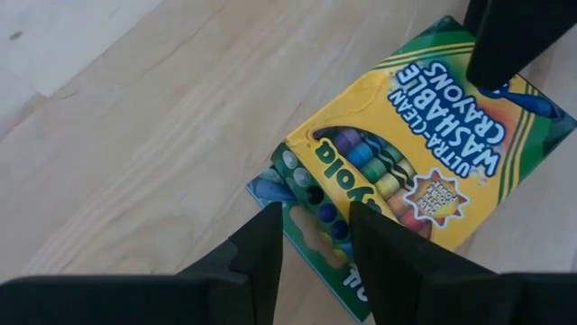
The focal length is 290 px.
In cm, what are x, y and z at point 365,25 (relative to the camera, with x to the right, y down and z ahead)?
(4.1, -7.7, 16.0)

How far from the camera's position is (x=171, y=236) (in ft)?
0.397

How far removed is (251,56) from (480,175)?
11.8 centimetres

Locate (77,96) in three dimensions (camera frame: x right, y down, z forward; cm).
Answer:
(-10.1, -3.3, 13.6)

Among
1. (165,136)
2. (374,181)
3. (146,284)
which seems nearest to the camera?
(146,284)

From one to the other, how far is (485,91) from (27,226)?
7.84 inches

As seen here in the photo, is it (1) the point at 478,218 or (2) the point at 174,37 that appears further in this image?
(2) the point at 174,37

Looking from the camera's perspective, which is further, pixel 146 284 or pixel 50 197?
pixel 50 197

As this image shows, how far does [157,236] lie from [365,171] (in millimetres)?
89

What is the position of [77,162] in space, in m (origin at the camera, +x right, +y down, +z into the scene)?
(-0.094, -0.001, 0.127)

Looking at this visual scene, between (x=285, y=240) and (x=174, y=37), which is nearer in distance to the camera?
(x=285, y=240)

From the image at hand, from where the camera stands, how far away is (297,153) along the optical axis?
11.4cm

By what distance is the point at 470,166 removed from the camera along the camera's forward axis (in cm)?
11.8

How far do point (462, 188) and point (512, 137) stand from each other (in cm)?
3.2

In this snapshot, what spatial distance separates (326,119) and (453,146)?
0.175 feet

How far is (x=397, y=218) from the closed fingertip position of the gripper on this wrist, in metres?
0.030

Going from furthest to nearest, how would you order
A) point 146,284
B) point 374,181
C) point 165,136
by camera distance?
point 165,136 > point 374,181 > point 146,284

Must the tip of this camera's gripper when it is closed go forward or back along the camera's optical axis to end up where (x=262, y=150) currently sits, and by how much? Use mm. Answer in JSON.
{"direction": "forward", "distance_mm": 25}

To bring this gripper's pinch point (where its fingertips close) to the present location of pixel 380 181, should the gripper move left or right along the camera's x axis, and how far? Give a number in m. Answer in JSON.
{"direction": "right", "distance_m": 0.025}

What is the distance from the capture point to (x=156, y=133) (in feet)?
0.438

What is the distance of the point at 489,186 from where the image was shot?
0.383ft

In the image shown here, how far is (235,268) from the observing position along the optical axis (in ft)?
0.199

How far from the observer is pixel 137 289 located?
0.036m

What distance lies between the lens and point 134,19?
0.494 ft

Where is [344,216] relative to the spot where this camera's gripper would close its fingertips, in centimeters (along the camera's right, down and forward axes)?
(1.0, 0.0, 0.0)

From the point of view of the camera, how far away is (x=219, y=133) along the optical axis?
13.6 centimetres

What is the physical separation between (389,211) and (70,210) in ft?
0.427
